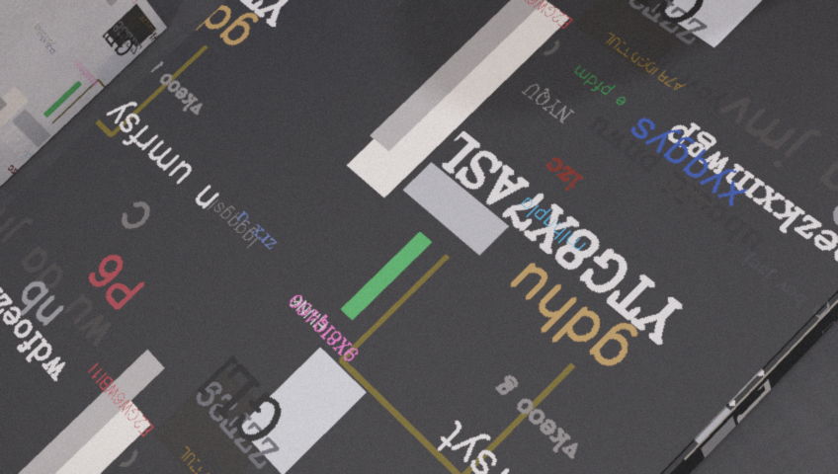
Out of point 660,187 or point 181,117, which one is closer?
point 660,187

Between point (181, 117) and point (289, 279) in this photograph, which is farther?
point (181, 117)

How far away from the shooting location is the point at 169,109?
370 millimetres

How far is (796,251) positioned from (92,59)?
0.18 meters

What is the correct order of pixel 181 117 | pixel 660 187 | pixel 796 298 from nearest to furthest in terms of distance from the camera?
1. pixel 796 298
2. pixel 660 187
3. pixel 181 117

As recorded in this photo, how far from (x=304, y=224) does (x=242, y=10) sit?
0.217 ft

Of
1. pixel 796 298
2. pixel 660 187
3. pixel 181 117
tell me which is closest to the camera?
pixel 796 298

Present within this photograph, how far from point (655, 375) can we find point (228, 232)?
0.10 m

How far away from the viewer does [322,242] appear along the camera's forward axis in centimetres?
33.9

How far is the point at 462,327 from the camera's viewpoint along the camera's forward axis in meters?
0.32

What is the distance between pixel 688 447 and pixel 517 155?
0.253 feet

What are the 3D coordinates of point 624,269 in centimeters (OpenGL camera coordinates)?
(4.2, -0.7, -31.4)

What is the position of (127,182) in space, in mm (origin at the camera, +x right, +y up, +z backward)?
(-69, 13, -364)

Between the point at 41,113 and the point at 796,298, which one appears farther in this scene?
the point at 41,113

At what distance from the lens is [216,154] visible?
359 mm

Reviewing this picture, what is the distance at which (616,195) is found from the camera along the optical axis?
0.32 m

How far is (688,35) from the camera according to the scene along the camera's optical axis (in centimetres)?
33.5

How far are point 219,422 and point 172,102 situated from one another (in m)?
0.09

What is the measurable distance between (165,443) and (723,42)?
148 mm

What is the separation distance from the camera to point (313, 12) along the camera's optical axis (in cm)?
37.0

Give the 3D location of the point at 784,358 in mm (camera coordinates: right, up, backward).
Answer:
(71, -24, -297)

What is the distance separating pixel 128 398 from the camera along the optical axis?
0.34m

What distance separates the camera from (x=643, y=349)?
30.4 cm
